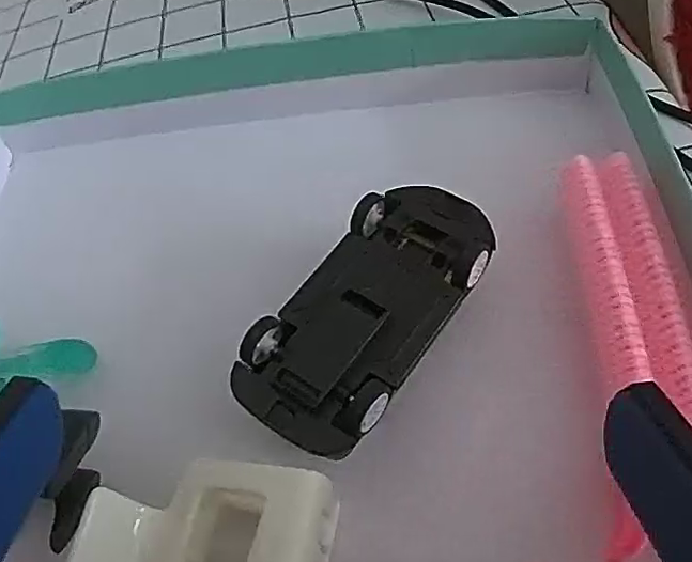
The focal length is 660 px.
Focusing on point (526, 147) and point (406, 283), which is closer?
point (406, 283)

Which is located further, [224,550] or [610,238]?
[610,238]

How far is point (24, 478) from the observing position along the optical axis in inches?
3.48

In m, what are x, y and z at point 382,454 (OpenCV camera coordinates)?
(0.009, 0.043, 0.158)

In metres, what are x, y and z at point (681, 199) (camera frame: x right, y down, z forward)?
(0.088, -0.019, 0.155)

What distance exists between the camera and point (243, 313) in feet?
0.606

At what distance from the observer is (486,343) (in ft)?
0.557

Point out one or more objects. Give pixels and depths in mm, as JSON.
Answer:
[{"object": "teal tray", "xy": [295, 63], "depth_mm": 212}, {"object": "black toy car", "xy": [365, 319], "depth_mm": 147}]

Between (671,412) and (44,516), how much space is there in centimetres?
15.0

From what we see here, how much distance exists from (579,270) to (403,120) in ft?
0.283

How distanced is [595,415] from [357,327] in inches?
2.54

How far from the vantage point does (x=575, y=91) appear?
8.35 inches

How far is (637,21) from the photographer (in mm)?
348

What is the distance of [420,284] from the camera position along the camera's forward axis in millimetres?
153

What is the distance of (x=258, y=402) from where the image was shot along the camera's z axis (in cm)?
14.4

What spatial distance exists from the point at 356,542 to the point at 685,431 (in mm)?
84

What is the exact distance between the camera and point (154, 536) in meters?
0.128

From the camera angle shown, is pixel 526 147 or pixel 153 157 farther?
pixel 153 157
